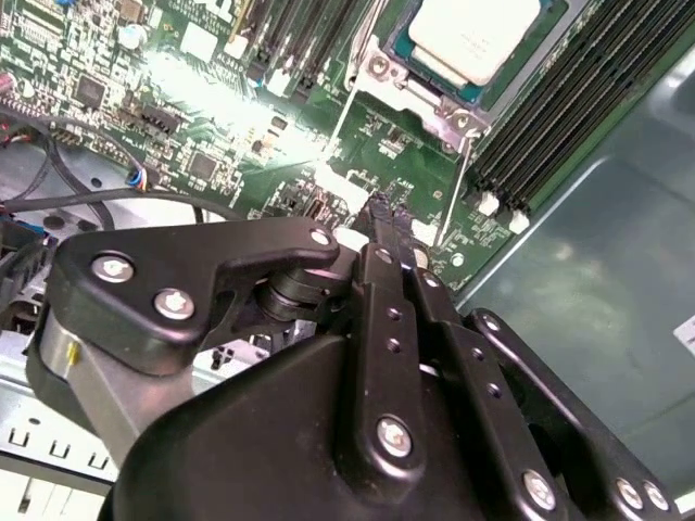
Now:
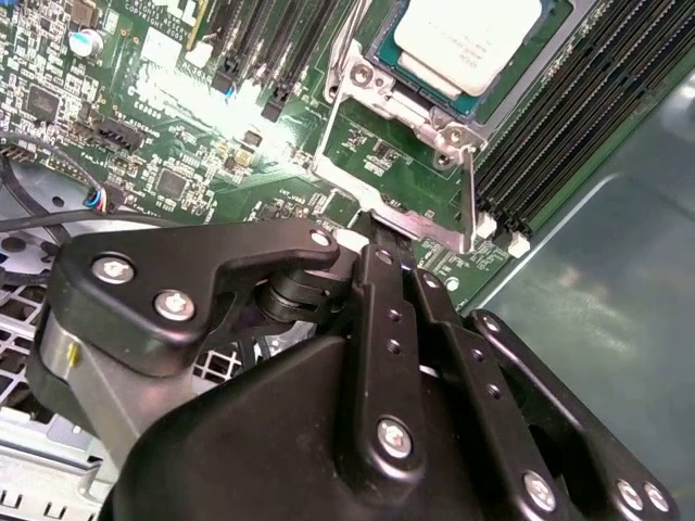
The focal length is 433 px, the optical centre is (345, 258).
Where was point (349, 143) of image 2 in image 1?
[365, 129]
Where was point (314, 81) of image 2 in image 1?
[335, 72]
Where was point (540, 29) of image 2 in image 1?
[539, 26]
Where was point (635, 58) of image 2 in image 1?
[624, 51]
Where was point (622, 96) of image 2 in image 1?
[613, 85]
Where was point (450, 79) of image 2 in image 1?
[457, 70]
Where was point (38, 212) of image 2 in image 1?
[82, 190]
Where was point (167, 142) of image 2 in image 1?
[201, 127]
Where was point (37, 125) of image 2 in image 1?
[84, 111]
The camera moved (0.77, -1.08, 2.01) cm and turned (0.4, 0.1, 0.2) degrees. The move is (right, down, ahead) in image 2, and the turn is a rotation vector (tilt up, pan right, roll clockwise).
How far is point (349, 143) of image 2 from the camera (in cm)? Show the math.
Same point in image 1: (365, 129)
Lens distortion: small
Corrected for the turn = (365, 129) rotated by (-0.4, -0.1, -0.2) degrees = (364, 132)
Parallax in x = 364 − 349 = 15 px
Pixels from centre = 364 − 345 = 19 px
Depth = (focal length × move right − pixels from centre × move ahead) ÷ parallax = (433 × 0.77 − 19 × 2.01) ÷ 15 = (333.41 − 38.19) ÷ 15 = 295.22 ÷ 15 = 19.7 cm
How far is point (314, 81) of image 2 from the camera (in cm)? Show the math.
Same point in image 1: (335, 72)
Lens distortion: small
Corrected for the turn = (335, 72) rotated by (-0.4, -0.1, -0.2) degrees = (334, 76)
Parallax in x = 334 − 314 = 20 px
Pixels from centre = 334 − 345 = -11 px
Depth = (focal length × move right − pixels from centre × move ahead) ÷ parallax = (433 × 0.77 − (-11) × 2.01) ÷ 20 = (333.41 − (-22.11)) ÷ 20 = 355.52 ÷ 20 = 17.8 cm
